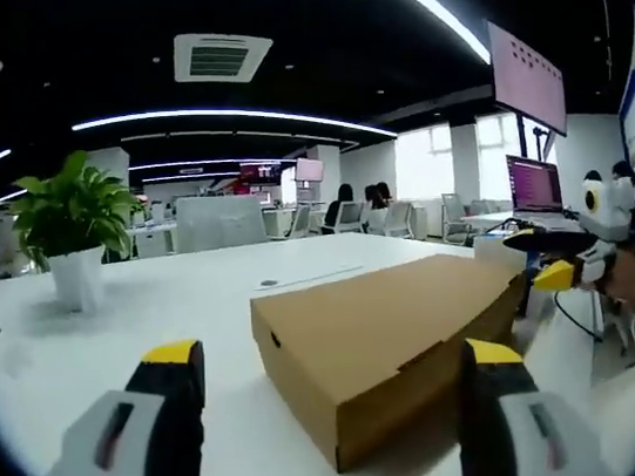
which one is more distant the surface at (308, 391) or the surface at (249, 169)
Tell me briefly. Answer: Farther: the surface at (249, 169)
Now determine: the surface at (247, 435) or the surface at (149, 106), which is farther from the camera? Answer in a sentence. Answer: The surface at (149, 106), it's more distant.
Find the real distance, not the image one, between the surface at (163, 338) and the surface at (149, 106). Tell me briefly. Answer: About 150.8 inches apart.
